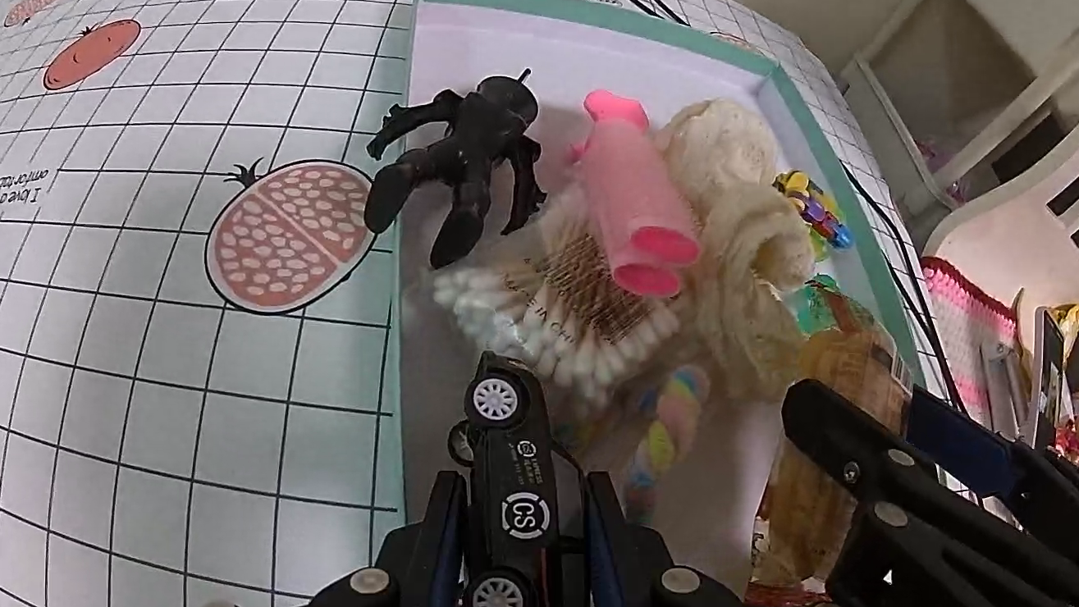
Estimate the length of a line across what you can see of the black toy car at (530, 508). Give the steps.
Real span ~ 2.5 cm
Opposite edges: (465, 512), (583, 506)
Apparent span = sqrt((583 - 465)**2 + (512 - 506)**2) = 118 px
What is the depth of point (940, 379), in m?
0.234
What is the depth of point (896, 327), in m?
0.197
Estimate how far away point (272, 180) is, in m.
0.171
